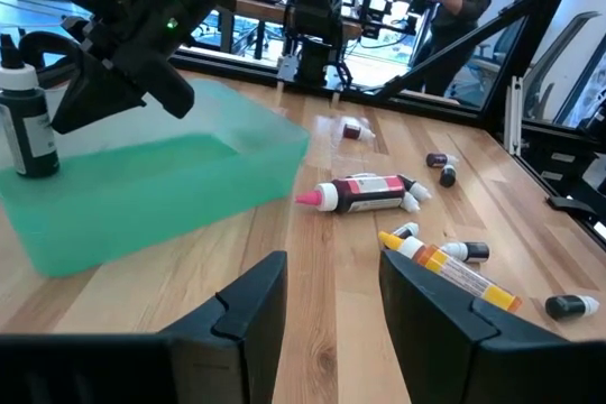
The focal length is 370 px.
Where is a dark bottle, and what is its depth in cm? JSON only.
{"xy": [20, 97], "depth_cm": 29.3}
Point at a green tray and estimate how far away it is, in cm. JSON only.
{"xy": [90, 212], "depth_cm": 23.0}
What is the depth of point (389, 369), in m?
0.24
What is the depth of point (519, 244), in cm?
39.6
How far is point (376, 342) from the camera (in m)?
0.26
